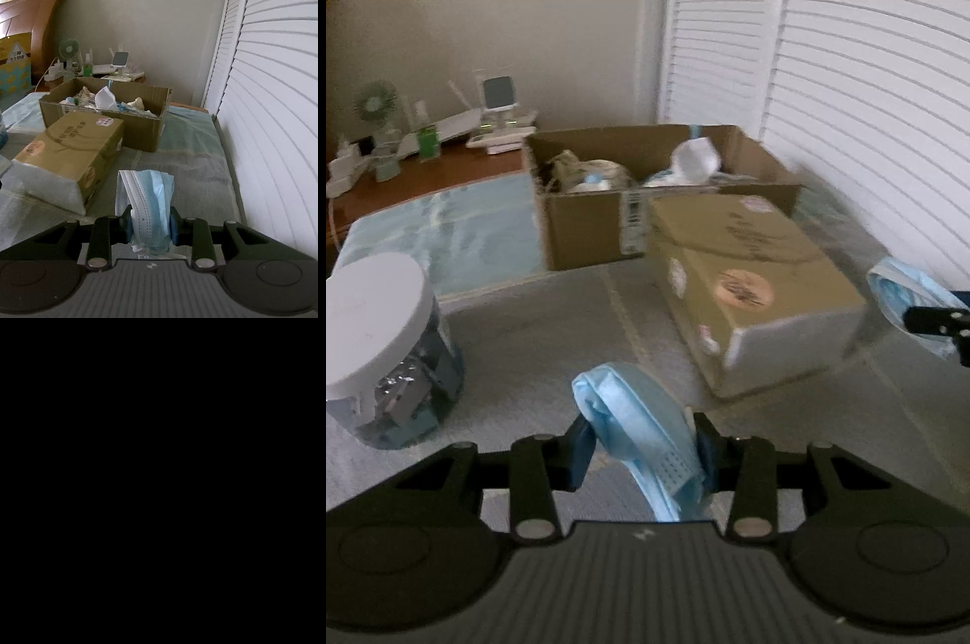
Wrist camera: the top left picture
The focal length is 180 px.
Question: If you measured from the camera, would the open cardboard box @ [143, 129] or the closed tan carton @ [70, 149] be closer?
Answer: The nearer to the camera, of the open cardboard box @ [143, 129] and the closed tan carton @ [70, 149], is the closed tan carton.

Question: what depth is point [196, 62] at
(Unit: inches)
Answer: From the lens, point [196, 62] is about 33.2 inches away.

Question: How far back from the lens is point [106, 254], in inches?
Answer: Along the camera's viewing axis, point [106, 254] is 2.3 inches out.

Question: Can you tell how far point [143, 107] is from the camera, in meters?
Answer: The z-distance from the camera to point [143, 107] is 0.363 meters.

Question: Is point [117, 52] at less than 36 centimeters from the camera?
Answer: no

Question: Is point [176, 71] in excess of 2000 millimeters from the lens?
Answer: no

